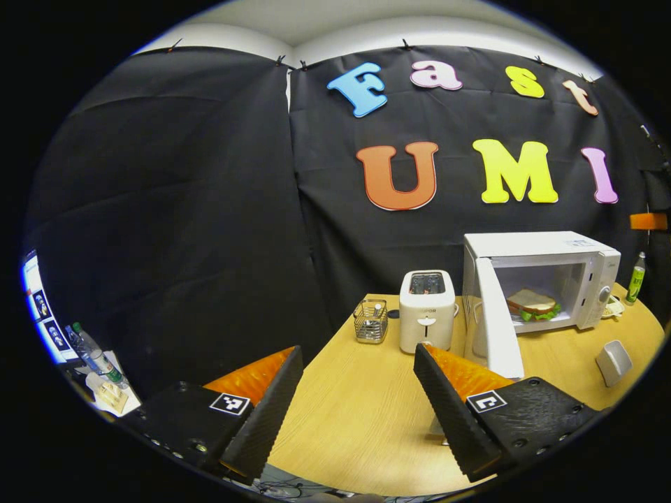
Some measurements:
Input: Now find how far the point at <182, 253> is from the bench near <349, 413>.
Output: about 62.8 cm
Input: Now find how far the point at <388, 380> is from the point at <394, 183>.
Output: about 69.7 cm
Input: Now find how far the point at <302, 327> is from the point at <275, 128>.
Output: about 89.5 cm
